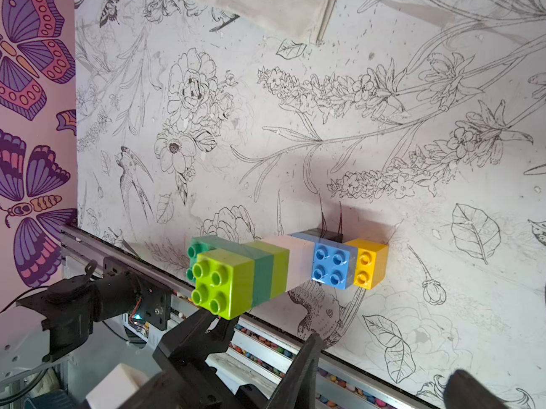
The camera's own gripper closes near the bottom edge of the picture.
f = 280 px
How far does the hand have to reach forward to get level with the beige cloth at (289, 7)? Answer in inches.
~11.8 in

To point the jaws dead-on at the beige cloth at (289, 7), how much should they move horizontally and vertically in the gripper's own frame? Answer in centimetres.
Left 2.4 cm and up 14.7 cm

